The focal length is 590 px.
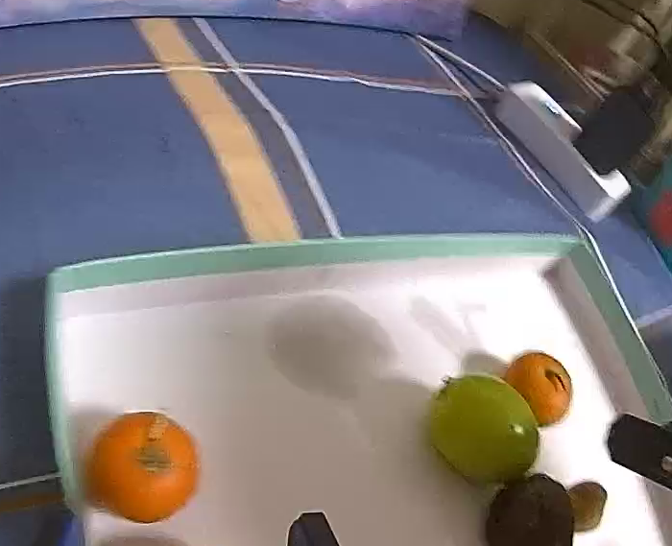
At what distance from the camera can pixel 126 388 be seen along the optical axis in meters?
0.200

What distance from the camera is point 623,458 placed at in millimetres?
207

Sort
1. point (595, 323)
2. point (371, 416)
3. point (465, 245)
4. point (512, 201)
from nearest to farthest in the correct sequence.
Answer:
point (371, 416), point (465, 245), point (595, 323), point (512, 201)

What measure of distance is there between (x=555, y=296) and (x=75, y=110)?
0.941ft

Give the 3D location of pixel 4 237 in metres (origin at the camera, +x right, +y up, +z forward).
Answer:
(-0.136, 0.019, 0.218)

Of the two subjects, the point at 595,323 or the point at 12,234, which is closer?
the point at 12,234

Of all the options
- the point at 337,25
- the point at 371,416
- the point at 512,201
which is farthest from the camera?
the point at 337,25

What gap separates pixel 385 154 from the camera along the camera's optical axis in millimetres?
349

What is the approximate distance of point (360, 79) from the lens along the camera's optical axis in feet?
1.320

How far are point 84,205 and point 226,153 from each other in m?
0.081

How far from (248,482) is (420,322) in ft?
0.387

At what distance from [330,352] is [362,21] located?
0.324 meters

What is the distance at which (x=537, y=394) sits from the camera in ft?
0.812

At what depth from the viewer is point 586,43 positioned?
0.643 m

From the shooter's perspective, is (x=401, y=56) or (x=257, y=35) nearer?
(x=257, y=35)

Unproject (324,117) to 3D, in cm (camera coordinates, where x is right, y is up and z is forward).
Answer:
(-0.4, 9.3, 34.8)

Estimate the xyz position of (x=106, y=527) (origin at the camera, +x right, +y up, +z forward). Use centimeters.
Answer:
(-7.2, -8.2, 16.6)

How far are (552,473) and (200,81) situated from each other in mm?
282

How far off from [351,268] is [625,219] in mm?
300

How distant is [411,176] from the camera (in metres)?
0.345

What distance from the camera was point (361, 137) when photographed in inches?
13.77

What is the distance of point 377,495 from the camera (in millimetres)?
214
